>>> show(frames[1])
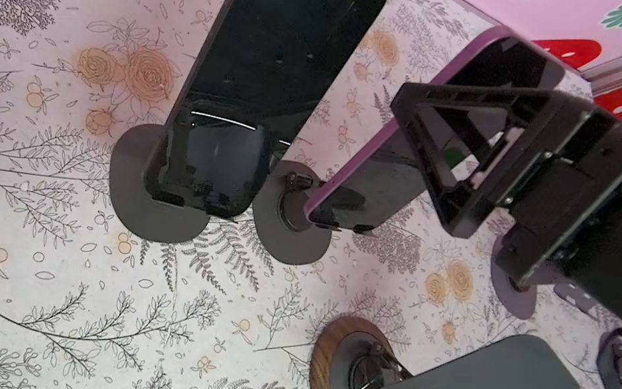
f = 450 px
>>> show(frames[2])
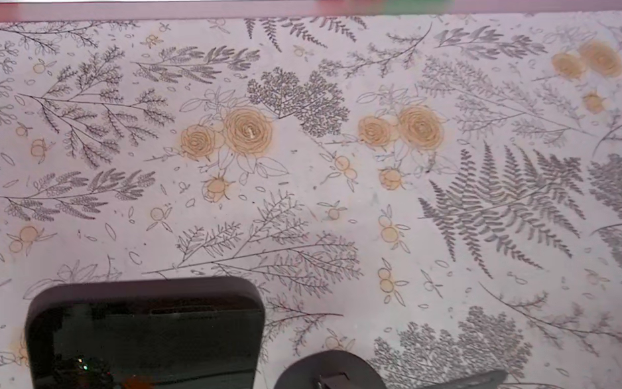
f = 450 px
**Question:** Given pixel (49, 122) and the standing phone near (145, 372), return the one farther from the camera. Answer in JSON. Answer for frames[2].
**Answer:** {"estimate": "pixel (49, 122)"}

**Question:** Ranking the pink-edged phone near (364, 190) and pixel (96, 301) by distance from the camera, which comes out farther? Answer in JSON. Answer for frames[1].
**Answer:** {"estimate": "pink-edged phone near (364, 190)"}

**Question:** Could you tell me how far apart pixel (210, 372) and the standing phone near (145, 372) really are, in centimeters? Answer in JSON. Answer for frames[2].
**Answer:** {"estimate_cm": 2.1}

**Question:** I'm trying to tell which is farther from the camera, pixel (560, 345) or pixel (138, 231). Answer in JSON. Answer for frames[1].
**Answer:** {"estimate": "pixel (560, 345)"}

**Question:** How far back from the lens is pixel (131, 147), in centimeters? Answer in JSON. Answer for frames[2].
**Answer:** {"estimate_cm": 31.3}

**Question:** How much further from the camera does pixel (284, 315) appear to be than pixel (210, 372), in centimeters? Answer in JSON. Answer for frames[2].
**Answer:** {"estimate_cm": 17.0}

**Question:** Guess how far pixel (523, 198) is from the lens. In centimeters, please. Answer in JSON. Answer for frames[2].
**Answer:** {"estimate_cm": 42.0}

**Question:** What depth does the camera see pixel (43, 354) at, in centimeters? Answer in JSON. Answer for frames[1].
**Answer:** {"estimate_cm": 23.3}

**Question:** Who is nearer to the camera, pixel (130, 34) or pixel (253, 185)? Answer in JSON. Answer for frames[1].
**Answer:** {"estimate": "pixel (253, 185)"}

